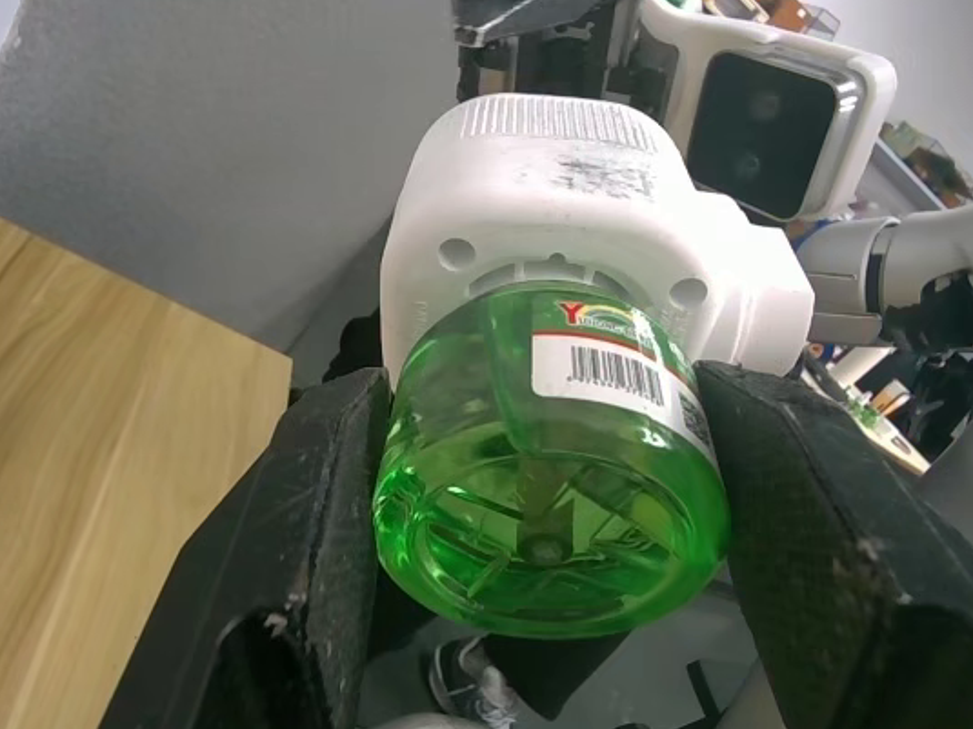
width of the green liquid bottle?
3.8 cm
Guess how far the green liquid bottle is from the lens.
8.2 cm
